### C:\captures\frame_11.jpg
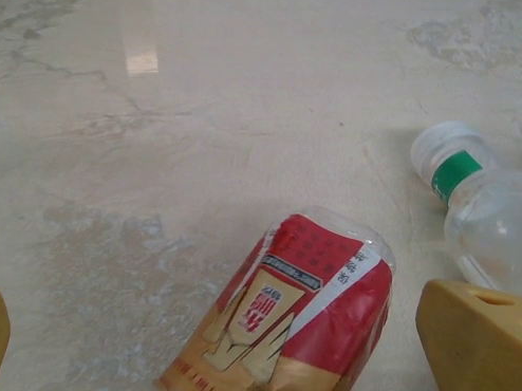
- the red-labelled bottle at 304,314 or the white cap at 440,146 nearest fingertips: The red-labelled bottle.
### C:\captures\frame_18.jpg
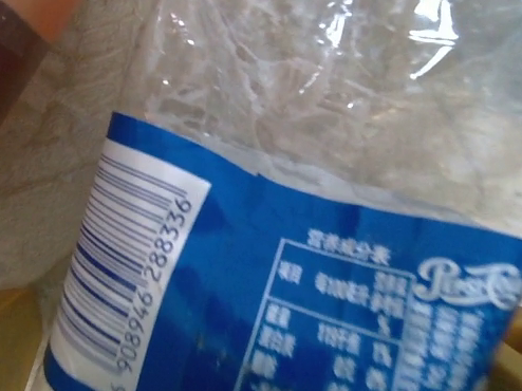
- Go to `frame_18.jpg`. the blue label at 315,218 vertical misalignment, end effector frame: 40 millimetres up.
